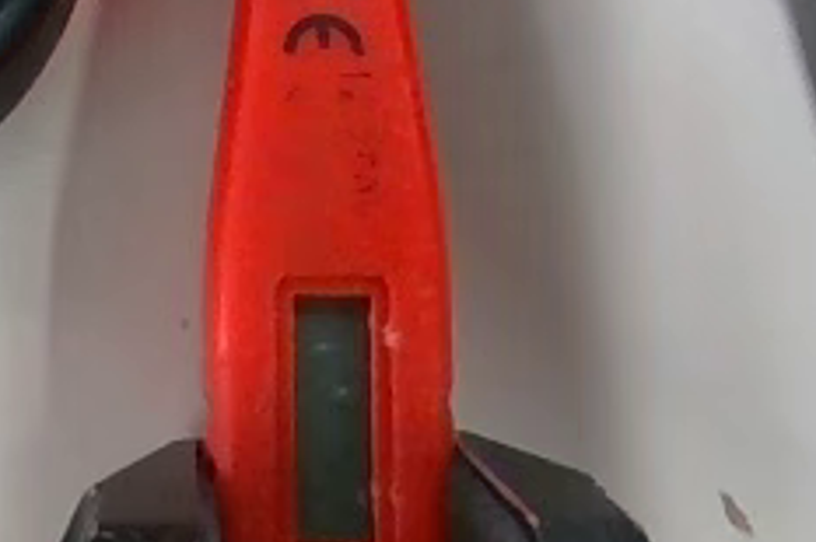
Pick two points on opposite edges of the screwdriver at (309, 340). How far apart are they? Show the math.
True span ≈ 1.6 cm
Edge pixels: (209, 342), (451, 338)
Apparent span = √((451 − 209)² + (342 − 338)²) = 242 px
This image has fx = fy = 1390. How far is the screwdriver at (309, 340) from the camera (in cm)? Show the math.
Depth = focal length × true span ÷ apparent span = 1390 × 1.6 ÷ 242 = 9.2 cm
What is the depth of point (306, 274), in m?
0.093
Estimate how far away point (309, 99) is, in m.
0.095
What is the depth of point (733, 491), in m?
0.103
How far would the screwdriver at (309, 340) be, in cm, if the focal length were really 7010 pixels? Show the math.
Depth = focal length × true span ÷ apparent span = 7010 × 1.6 ÷ 242 = 46.3 cm
